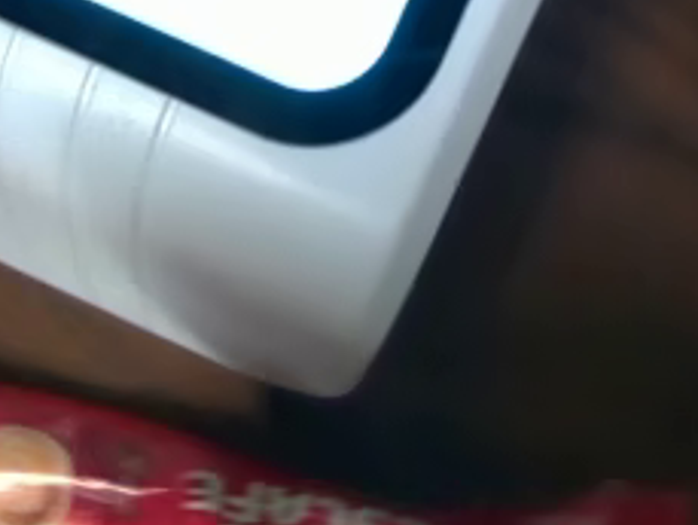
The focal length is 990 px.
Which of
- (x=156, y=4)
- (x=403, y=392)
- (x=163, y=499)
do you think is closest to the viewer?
(x=156, y=4)

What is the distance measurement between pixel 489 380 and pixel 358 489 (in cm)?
3.0

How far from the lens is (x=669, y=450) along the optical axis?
0.173 m

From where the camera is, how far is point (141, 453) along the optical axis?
0.510 ft

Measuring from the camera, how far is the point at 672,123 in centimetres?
18.4

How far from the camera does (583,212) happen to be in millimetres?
180

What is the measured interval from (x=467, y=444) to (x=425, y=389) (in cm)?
1.2

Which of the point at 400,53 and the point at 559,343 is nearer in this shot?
the point at 400,53

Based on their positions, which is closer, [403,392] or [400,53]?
[400,53]

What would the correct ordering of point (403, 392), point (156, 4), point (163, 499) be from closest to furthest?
point (156, 4) → point (163, 499) → point (403, 392)

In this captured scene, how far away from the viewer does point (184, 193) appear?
0.361 ft

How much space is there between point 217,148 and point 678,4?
11.8cm

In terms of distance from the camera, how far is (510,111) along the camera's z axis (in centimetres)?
18.3

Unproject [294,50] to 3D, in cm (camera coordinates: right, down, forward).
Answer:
(-0.6, -2.3, 10.6)

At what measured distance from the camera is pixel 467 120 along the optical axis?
109mm

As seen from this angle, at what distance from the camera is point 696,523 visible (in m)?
0.171

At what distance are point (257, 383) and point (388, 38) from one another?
81 millimetres

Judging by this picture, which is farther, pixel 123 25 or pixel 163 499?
pixel 163 499

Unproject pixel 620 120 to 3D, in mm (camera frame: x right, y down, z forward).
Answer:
(51, -26, 183)

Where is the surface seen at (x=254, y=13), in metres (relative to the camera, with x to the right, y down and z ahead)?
(-0.010, -0.027, 0.106)

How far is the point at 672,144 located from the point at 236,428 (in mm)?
95

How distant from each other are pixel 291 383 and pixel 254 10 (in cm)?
7.1

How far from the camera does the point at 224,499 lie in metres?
0.152
